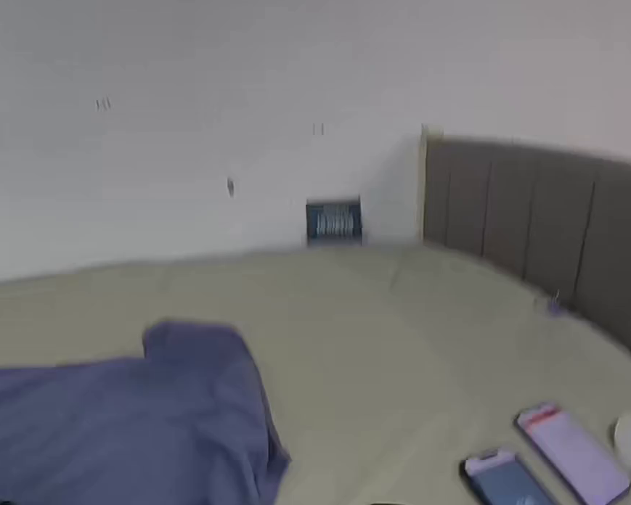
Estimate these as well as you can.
What is the distance between the camera and the spot at pixel <497, 228> in cm?
Roughly 92.0 cm.
What's the z-distance of the spot at pixel <286, 101> from the camera in cm?
Roughly 117.0 cm.
For the spot at pixel <260, 387> and the spot at pixel <290, 339>, which is farther from the camera?
The spot at pixel <290, 339>.
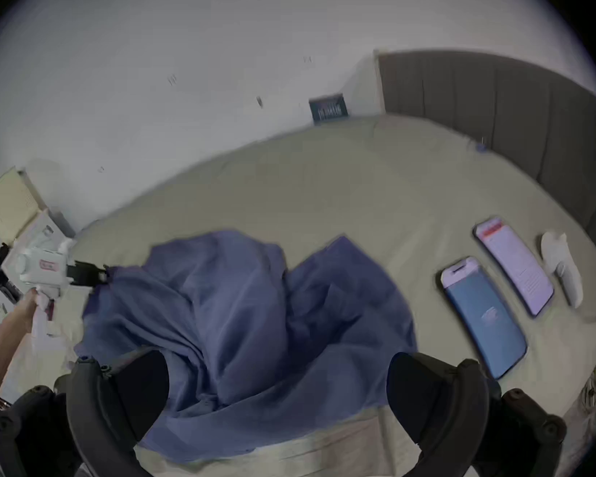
What is the distance between the camera and the spot at pixel <309, 233> in cm?
Roughly 31.8 cm.
What's the z-distance of the spot at pixel <187, 194> from the camera in cm?
Roughly 62.2 cm.
For the spot at pixel <430, 221> and the spot at pixel <314, 332>, which is farther from the camera?
The spot at pixel <430, 221>.
